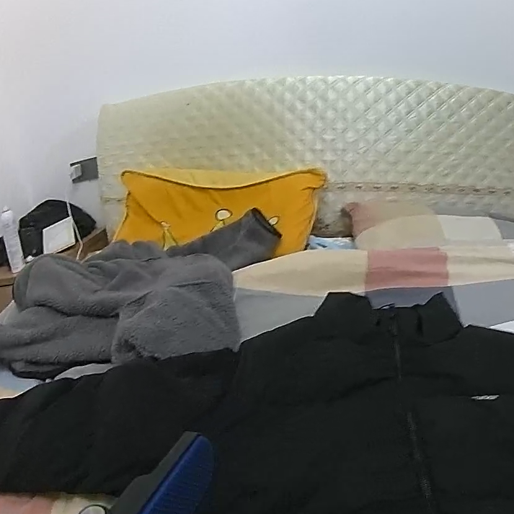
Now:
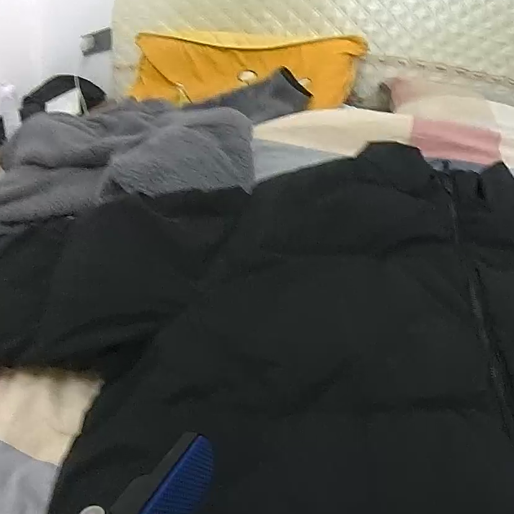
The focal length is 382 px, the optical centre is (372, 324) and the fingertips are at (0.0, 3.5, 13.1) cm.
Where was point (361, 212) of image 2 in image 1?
[321, 366]
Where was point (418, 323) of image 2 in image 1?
[366, 452]
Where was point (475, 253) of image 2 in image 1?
[413, 386]
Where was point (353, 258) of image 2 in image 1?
[316, 404]
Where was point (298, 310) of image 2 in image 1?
[279, 449]
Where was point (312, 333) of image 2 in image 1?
[289, 465]
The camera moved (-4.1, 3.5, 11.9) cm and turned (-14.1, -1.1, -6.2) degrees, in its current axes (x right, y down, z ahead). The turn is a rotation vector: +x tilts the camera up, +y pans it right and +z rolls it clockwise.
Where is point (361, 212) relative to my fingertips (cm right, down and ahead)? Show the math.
In image 1: (321, 366)
Lens distortion: too large to triangulate
Depth by eye ~ 35.2 cm
Right of the camera ~ -1.0 cm
Down from the camera ~ -10.7 cm
Offset = (right, down, depth) - fingertips = (-1.0, -10.7, 35.2) - (0.0, 3.5, 13.1) = (-1.0, -14.2, 22.1) cm
Would closing now pinch that exact spot? no
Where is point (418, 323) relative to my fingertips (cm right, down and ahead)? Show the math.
In image 1: (366, 452)
Lens distortion: small
Without the rotation = (366, 452) rotated by (14.1, 1.1, 6.2) degrees = (365, 353)
Parallax in x = 365 - 418 = -53 px
Pixels from centre = 365 - 372 = -7 px
Depth = (focal length * move right - pixels from centre * move ahead) / parallax = (382 * (-4.1) - (-7) * 11.9) / (-53) = (-1566.2 - (-83.3)) / (-53) = -1482.9 / (-53) = 28.0 cm
Right of the camera = (x - centre x) * depth / focal length = (418 - 372) * 28.0 / 382 = 3.4 cm
Down from the camera = (y - centre y) * depth / focal length = (323 - 324) * 28.0 / 382 = -0.1 cm
Offset = (right, down, depth) - fingertips = (3.4, -0.1, 28.0) - (0.0, 3.5, 13.1) = (3.4, -3.6, 14.9) cm
Would closing now pinch that exact spot? no
